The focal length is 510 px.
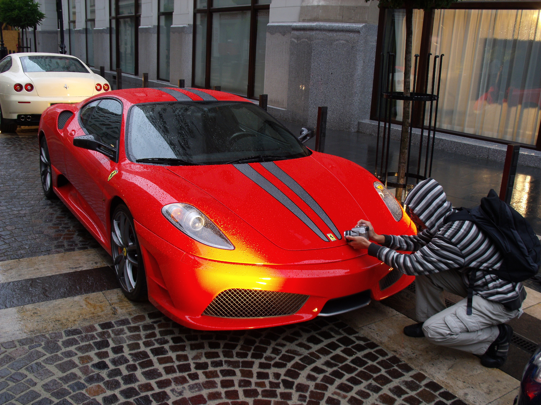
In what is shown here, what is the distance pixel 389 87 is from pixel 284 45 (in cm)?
289

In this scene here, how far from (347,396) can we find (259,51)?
1239 centimetres

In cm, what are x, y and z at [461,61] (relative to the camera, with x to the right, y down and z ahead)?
(364, -269, 983)

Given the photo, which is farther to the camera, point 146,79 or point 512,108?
point 146,79

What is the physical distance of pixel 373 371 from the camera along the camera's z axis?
2.95 metres

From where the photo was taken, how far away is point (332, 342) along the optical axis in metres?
3.24

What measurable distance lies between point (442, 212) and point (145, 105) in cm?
251

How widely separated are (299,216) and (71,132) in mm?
2756

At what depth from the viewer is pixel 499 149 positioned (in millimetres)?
8750

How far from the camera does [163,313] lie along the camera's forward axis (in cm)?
317

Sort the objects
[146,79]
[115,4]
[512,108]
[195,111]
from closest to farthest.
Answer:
[195,111]
[512,108]
[146,79]
[115,4]

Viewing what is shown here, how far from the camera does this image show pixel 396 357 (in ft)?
10.2

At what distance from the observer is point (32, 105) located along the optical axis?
9.19 metres

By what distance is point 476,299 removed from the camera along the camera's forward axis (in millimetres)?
2980

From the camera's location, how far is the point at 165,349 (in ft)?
10.1

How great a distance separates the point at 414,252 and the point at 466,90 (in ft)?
24.7

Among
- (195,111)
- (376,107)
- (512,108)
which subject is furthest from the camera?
(376,107)

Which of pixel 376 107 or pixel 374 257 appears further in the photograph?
pixel 376 107

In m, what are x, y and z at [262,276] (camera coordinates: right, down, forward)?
(-0.04, 0.42, 2.89)

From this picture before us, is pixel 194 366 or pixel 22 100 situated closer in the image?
pixel 194 366

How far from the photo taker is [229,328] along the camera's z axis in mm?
2928

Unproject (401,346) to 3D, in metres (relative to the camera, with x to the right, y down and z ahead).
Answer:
(0.83, 0.91, 3.23)

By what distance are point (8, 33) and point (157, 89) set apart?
2950cm
